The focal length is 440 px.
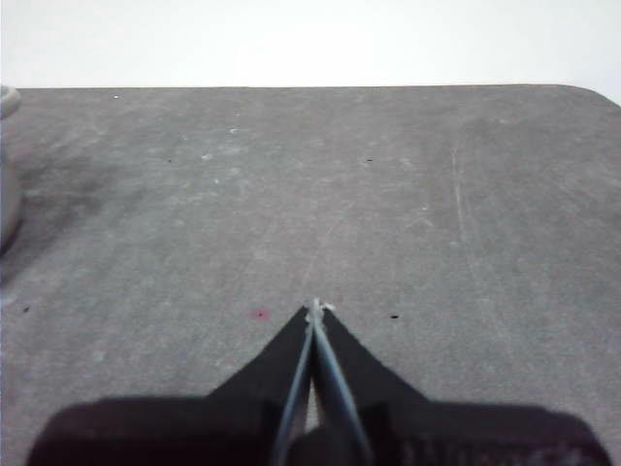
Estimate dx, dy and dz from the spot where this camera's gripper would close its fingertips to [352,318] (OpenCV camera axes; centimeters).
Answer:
(2.3, 3.2, 15.6)

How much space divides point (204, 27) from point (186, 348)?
567 millimetres

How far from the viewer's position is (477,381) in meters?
0.251

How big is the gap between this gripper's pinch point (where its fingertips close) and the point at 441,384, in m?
0.147

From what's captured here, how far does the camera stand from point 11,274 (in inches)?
12.91

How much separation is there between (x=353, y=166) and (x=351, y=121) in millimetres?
135

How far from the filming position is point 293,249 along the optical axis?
1.161ft

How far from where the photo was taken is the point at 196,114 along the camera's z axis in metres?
0.616

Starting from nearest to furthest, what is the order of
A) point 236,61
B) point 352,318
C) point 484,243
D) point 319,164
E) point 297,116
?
point 352,318 → point 484,243 → point 319,164 → point 297,116 → point 236,61

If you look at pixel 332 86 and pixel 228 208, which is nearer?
pixel 228 208

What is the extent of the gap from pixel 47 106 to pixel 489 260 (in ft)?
2.121

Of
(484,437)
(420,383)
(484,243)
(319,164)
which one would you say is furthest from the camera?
(319,164)

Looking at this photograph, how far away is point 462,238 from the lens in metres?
0.365

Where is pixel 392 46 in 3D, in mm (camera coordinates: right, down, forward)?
(116, -290, 686)

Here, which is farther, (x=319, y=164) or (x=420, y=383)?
(x=319, y=164)

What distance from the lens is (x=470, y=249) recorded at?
35.2 centimetres

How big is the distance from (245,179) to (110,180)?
139mm

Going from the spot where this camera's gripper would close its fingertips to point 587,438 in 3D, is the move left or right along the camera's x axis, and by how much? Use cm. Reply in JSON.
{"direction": "right", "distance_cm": 3.3}

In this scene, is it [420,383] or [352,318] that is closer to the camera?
[420,383]

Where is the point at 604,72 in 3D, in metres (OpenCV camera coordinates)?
(0.457, -0.255, 0.700)

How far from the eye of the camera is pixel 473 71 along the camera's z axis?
70.6 centimetres

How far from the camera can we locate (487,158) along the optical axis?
19.43 inches

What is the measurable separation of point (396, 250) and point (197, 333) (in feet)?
0.541

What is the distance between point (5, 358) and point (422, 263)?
284 mm

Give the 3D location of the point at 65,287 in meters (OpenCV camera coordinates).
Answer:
(-0.181, 0.040, 0.315)

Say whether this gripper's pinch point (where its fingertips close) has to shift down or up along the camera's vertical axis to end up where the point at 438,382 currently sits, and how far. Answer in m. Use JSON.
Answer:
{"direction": "down", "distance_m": 0.060}

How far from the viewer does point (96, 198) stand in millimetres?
422
